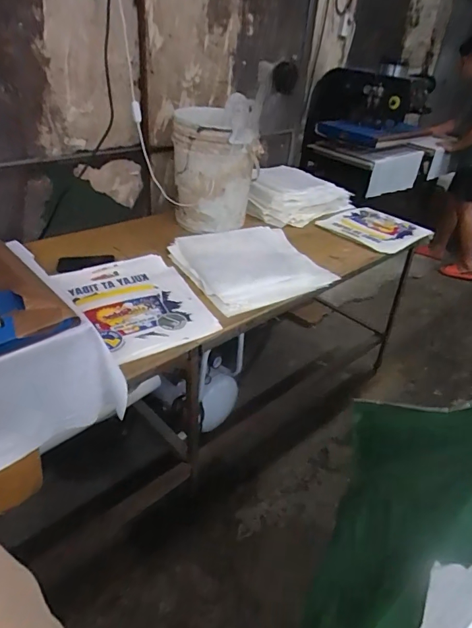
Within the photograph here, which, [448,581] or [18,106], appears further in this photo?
[18,106]

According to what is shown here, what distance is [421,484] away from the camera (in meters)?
0.771

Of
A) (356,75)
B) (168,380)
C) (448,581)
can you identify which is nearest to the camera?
(448,581)

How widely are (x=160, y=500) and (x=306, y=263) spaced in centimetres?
89.9

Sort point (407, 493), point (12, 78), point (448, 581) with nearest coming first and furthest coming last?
1. point (448, 581)
2. point (407, 493)
3. point (12, 78)

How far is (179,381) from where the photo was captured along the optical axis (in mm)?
1555

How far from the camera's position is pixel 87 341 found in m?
0.784

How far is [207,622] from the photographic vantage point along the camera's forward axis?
46.02 inches

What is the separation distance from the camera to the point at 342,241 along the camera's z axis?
63.39 inches

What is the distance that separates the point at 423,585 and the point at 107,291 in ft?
3.149

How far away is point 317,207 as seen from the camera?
1.849 m

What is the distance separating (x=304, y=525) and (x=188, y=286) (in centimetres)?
89.4

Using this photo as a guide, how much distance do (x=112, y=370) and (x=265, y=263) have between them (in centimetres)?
64.8

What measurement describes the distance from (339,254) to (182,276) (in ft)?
1.913

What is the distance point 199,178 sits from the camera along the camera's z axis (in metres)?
1.449

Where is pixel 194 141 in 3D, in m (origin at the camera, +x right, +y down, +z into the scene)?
(-0.130, -0.547, 1.340)

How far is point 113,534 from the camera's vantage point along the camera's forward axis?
1322mm

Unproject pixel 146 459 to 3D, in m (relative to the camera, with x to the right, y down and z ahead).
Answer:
(-0.383, 0.619, 1.805)

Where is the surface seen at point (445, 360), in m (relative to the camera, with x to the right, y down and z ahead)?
(1.161, 0.257, 2.344)

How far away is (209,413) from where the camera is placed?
5.203 ft

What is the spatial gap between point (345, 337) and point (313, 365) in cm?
42.4

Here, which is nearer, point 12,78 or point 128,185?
point 12,78

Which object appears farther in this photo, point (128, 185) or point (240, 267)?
point (128, 185)
